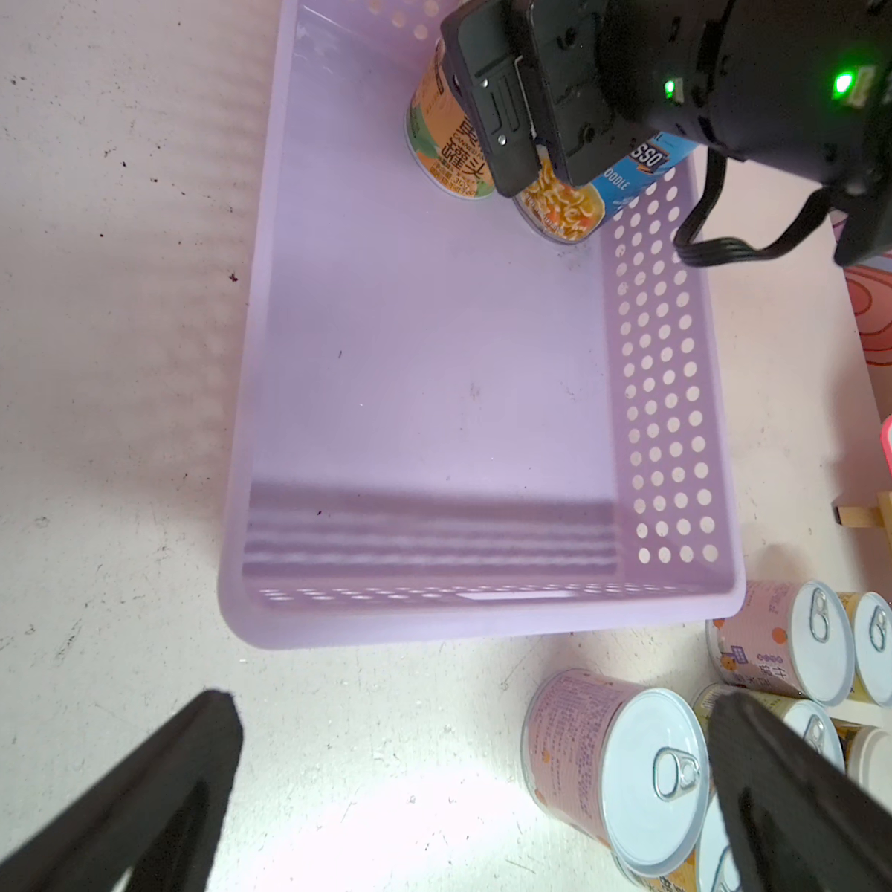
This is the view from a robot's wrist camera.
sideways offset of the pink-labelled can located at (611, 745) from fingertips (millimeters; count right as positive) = 64
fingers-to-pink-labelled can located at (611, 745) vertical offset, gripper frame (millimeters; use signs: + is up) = -135
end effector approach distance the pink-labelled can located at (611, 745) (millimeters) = 83
